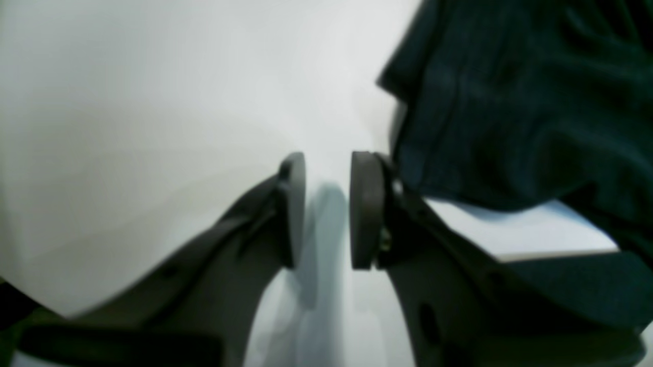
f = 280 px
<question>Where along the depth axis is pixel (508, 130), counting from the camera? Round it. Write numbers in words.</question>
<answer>Thirteen centimetres</answer>
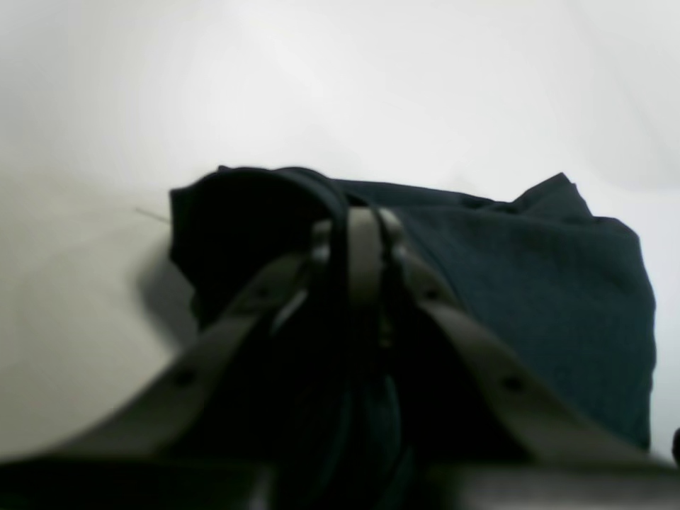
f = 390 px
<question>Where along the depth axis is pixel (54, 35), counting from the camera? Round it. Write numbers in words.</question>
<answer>Fourteen centimetres</answer>
